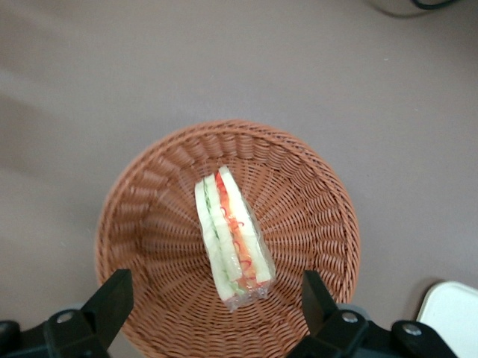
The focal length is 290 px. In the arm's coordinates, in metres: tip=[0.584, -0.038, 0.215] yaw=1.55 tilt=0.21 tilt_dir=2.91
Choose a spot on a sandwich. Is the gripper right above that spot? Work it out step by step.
Sandwich: pixel (231, 239)
Where the gripper would land: (222, 243)
Offset right in the image ≈ 0.009 m
Offset up in the image ≈ 0.003 m
Image right, in the arm's axes = (cos(yaw), sin(yaw)) = (cos(1.55), sin(1.55)) = (0.021, 1.000)
Image up, in the arm's axes = (-sin(yaw), cos(yaw)) = (-1.000, 0.021)
Move = offset right · image right + offset up · image up = 0.009 · (0.021, 1.000) + 0.003 · (-1.000, 0.021) = (-0.003, 0.009) m
Goal = tip + move = (0.584, -0.038) + (-0.003, 0.009) = (0.581, -0.029) m
Distance to move = √((-0.003)² + 0.009²) = 0.009 m
Lined up (within 0.02 m)? 0.009 < 0.02, so yes
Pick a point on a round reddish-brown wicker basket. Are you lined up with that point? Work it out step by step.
Round reddish-brown wicker basket: pixel (149, 201)
Where the gripper would land: (222, 243)
Offset right in the image ≈ -0.090 m
Offset up in the image ≈ 0.038 m
Image right, in the arm's axes = (cos(yaw), sin(yaw)) = (cos(1.55), sin(1.55)) = (0.021, 1.000)
Image up, in the arm's axes = (-sin(yaw), cos(yaw)) = (-1.000, 0.021)
Move = offset right · image right + offset up · image up = -0.090 · (0.021, 1.000) + 0.038 · (-1.000, 0.021) = (-0.040, -0.089) m
Goal = tip + move = (0.584, -0.038) + (-0.040, -0.089) = (0.544, -0.127) m
Distance to move = √((-0.040)² + (-0.089)²) = 0.098 m
Lined up (within 0.02 m)? 0.098 ≥ 0.02, so no
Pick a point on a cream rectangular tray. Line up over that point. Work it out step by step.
Cream rectangular tray: pixel (451, 314)
Where the gripper would land: (222, 243)
Offset right in the image ≈ 0.304 m
Offset up in the image ≈ -0.119 m
Image right, in the arm's axes = (cos(yaw), sin(yaw)) = (cos(1.55), sin(1.55)) = (0.021, 1.000)
Image up, in the arm's axes = (-sin(yaw), cos(yaw)) = (-1.000, 0.021)
Move = offset right · image right + offset up · image up = 0.304 · (0.021, 1.000) + (-0.119) · (-1.000, 0.021) = (0.125, 0.302) m
Goal = tip + move = (0.584, -0.038) + (0.125, 0.302) = (0.709, 0.264) m
Distance to move = √(0.125² + 0.302²) = 0.327 m
Already lined up (within 0.02 m)? 0.327 ≥ 0.02, so no
